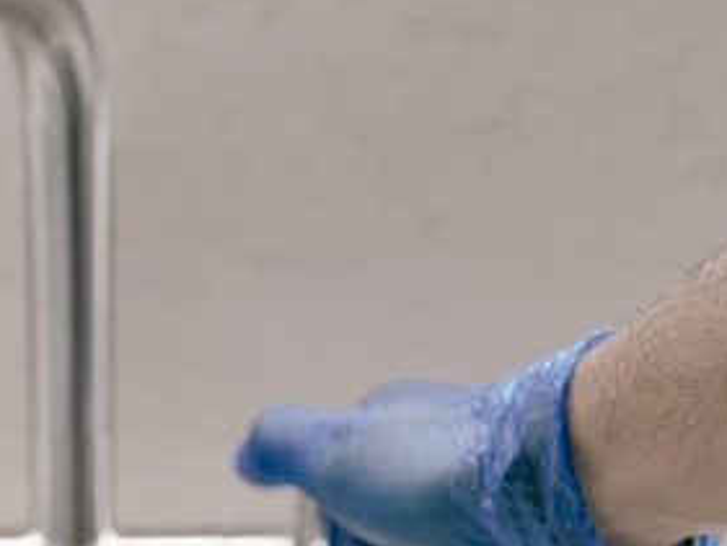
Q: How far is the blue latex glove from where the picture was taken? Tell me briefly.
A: Depth: 0.792 m.
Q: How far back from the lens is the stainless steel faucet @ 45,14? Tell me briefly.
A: Roughly 0.761 m.
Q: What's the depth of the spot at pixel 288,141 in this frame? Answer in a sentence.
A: I'd estimate 0.891 m.
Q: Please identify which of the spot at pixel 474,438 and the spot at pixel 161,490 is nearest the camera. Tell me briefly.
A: The spot at pixel 474,438, by the look of it.
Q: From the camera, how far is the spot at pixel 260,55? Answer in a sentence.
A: Its depth is about 0.882 m.
